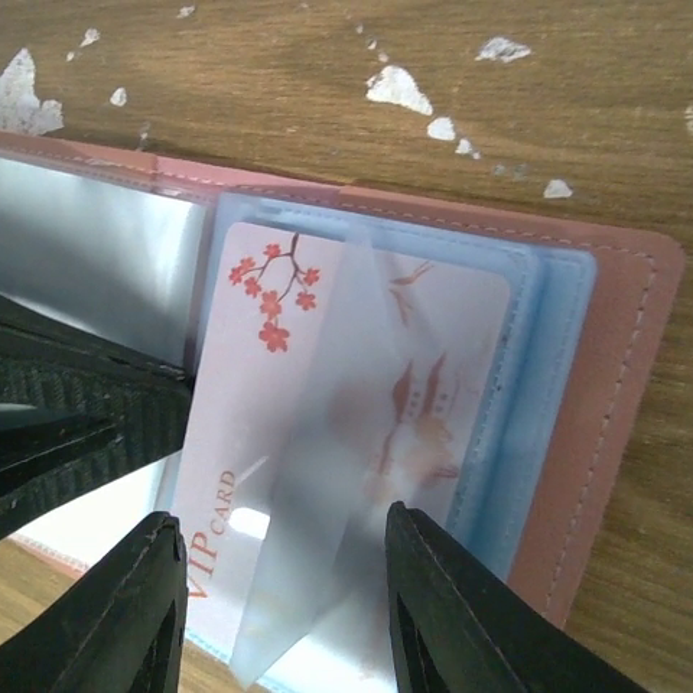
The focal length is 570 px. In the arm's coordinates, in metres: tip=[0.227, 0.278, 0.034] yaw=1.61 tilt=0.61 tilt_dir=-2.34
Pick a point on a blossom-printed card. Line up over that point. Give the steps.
Blossom-printed card: pixel (399, 412)
Where the gripper would land: (308, 525)
Gap right in the picture ≈ 0.017 m
Gap up in the picture ≈ 0.022 m
Picture right, in the arm's axes = (cos(yaw), sin(yaw)) = (cos(1.61), sin(1.61)) = (-0.039, 0.999)
Picture up, in the arm's axes = (-sin(yaw), cos(yaw)) = (-0.999, -0.039)
Move = gap right × picture right + gap up × picture up = 0.017 × (-0.039, 0.999) + 0.022 × (-0.999, -0.039) = (-0.023, 0.016) m
New position = tip + move = (0.227, 0.278) + (-0.023, 0.016) = (0.204, 0.294) m
Length of the move = √((-0.023)² + 0.016²) = 0.028 m
Lined up to begin with (within 0.02 m)? 0.028 ≥ 0.02, so no
